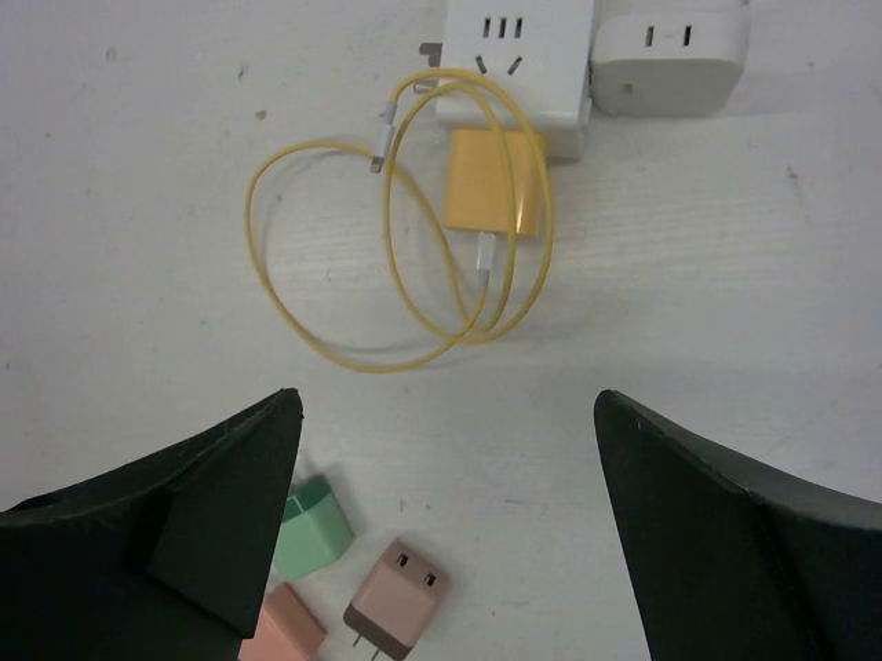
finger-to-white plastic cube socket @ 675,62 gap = 153 mm.
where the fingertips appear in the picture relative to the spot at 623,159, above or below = Below.
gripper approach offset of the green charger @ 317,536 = 22 mm.
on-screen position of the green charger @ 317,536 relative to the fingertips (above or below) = Below.
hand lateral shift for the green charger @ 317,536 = Left 71 mm.
